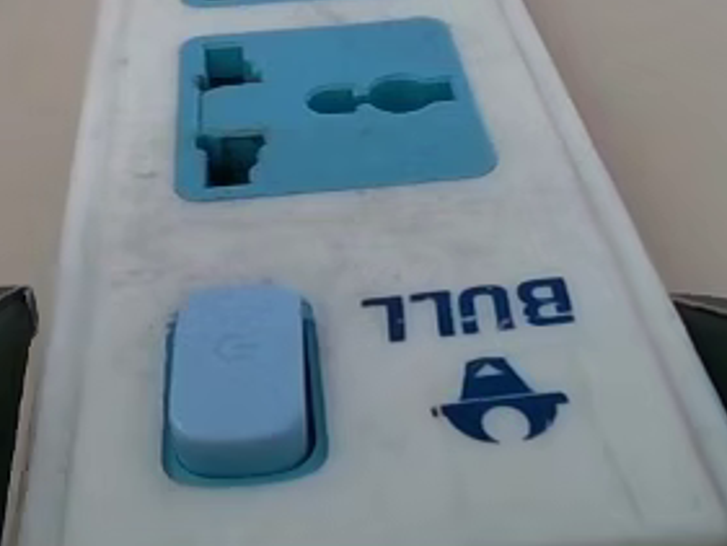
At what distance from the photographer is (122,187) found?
0.100 m

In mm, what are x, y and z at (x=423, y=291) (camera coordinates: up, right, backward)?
(-1, 5, -87)

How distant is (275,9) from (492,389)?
0.210ft

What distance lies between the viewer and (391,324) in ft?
0.277

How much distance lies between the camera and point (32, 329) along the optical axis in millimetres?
100

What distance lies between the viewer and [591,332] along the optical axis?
0.275 ft

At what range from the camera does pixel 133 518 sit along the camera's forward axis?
0.071m

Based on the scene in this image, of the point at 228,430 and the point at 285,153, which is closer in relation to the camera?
the point at 228,430

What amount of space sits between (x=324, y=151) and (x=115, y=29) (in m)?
0.039

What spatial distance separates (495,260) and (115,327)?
33 mm

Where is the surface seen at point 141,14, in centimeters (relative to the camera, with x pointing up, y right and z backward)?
(3.3, -2.8, -12.6)

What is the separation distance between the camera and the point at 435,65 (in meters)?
0.114

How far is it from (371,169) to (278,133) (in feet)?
0.038

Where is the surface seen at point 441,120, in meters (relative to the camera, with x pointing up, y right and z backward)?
(0.016, 0.008, -0.106)

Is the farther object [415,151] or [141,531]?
[415,151]

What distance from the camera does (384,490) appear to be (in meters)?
0.074

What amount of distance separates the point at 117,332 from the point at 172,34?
51 mm

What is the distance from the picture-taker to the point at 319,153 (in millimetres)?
102

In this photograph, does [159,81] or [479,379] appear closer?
[479,379]

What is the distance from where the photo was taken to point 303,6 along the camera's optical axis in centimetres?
12.4
